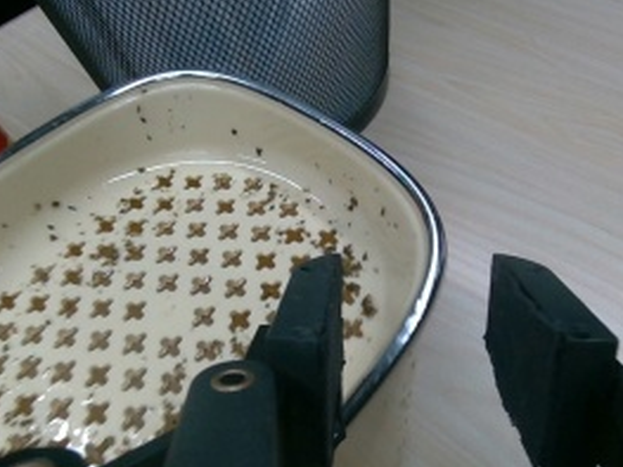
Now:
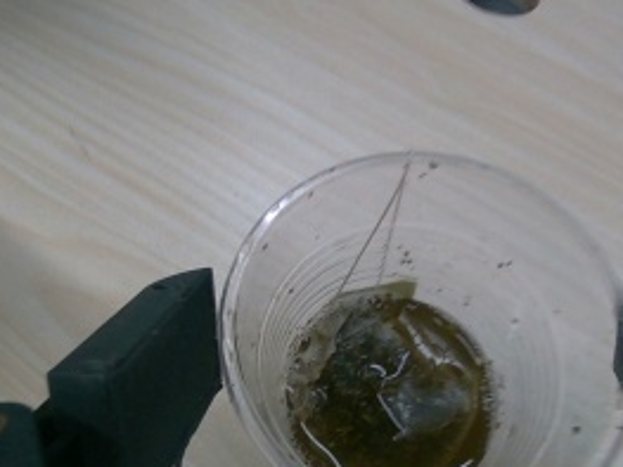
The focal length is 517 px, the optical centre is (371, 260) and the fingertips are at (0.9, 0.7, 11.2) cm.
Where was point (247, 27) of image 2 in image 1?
[535, 156]
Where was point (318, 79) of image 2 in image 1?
[608, 199]
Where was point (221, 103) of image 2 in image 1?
[537, 228]
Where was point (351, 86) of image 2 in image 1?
out of view
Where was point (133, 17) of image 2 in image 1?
[442, 156]
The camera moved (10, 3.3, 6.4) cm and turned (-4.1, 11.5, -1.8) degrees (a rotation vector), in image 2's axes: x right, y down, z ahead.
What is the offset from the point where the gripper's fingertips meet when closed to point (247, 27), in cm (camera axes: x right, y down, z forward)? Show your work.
In image 1: (535, 156)
Lens distortion: small
With the camera's turn undone = (535, 156) rotated by (4.1, -11.5, 1.8) degrees = (432, 126)
Disparity in x = 432 - 247 = 185 px
Pixels from centre = 432 - 371 = 61 px
Depth = (focal length * move right - pixels from centre * move ahead) / disparity = (517 * 10 - 61 * 6.4) / 185 = (5170 - 390.4) / 185 = 4779.6 / 185 = 25.8 cm
Right of the camera = (x - centre x) * depth / focal length = (247 - 371) * 25.8 / 517 = -6.2 cm
Down from the camera = (y - centre y) * depth / focal length = (27 - 260) * 25.8 / 517 = -11.6 cm
Offset = (right, down, depth) - fingertips = (-6.2, -11.6, 25.8) - (0.9, 0.7, 11.2) = (-7.1, -12.3, 14.6) cm
Would closing now pinch that exact spot? no
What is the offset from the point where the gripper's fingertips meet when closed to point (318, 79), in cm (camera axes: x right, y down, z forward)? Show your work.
In image 1: (608, 199)
Lens distortion: small
With the camera's turn undone = (608, 199) rotated by (4.1, -11.5, 1.8) degrees = (495, 172)
Disparity in x = 495 - 318 = 177 px
Pixels from centre = 495 - 371 = 124 px
Depth = (focal length * move right - pixels from centre * move ahead) / disparity = (517 * 10 - 124 * 6.4) / 177 = (5170 - 793.6) / 177 = 4376.4 / 177 = 24.7 cm
Right of the camera = (x - centre x) * depth / focal length = (318 - 371) * 24.7 / 517 = -2.5 cm
Down from the camera = (y - centre y) * depth / focal length = (79 - 260) * 24.7 / 517 = -8.6 cm
Offset = (right, down, depth) - fingertips = (-2.5, -8.6, 24.7) - (0.9, 0.7, 11.2) = (-3.4, -9.3, 13.5) cm
Would closing now pinch that exact spot? no
